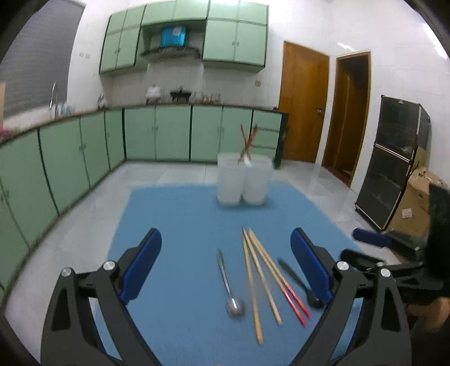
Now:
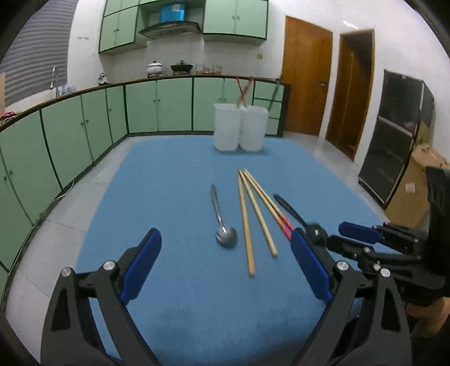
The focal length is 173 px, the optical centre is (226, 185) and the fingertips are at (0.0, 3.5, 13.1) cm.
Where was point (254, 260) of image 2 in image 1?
[261, 327]
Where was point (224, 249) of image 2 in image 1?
[235, 320]
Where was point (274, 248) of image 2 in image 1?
[278, 316]
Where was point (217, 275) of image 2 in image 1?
[229, 342]
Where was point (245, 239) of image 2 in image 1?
[252, 306]
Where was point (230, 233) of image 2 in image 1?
[239, 306]
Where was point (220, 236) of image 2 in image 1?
[230, 308]
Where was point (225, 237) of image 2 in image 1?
[235, 310]
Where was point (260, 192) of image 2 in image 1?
[265, 257]
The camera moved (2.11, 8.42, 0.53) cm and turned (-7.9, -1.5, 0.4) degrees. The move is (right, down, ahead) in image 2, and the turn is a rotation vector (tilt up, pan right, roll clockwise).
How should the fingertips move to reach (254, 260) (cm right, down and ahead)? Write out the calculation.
In image 1: (261, 327)
Lens distortion: too large to triangulate
Depth by eye ≈ 20.7 cm
Right of the camera ≈ 3.6 cm
Down from the camera ≈ 9.7 cm
Offset = (right, down, depth) - fingertips = (3.6, 9.7, 20.7) - (0.0, 3.5, 13.1) = (3.6, 6.2, 7.6) cm
If I closed now, would that point be between the fingertips? no
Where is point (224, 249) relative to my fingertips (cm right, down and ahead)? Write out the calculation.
In image 1: (235, 320)
Lens distortion: too large to triangulate
Depth by eye ≈ 22.0 cm
Right of the camera ≈ -0.3 cm
Down from the camera ≈ 8.5 cm
Offset = (right, down, depth) - fingertips = (-0.3, 8.5, 22.0) - (0.0, 3.5, 13.1) = (-0.3, 5.0, 8.9) cm
If I closed now, would that point be between the fingertips? no
